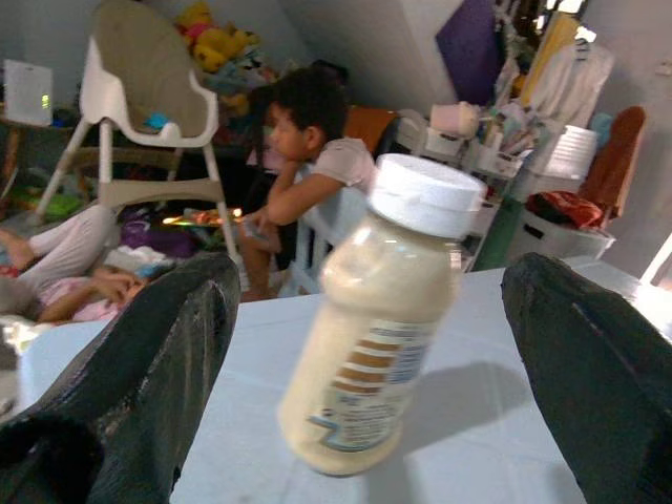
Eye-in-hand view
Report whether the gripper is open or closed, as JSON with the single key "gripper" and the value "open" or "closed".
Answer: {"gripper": "open"}
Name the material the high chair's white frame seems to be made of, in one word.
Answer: Plastic
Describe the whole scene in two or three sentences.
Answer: A cream-colored bottle with a white cap stands on a pale tabletop between two dark gripper fingers. Behind it, a child with dark curly hair sits on a chair looking to the left, and someone else is lying down at the left edge. The room is cluttered, with a white and beige high chair, a pile of stuffed toys, and containers and clothes along the right side.
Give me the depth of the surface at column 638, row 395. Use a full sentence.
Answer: In camera coordinates, the surface at column 638, row 395 has a depth of 6.0 centimeters.
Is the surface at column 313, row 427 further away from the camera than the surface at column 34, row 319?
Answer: No
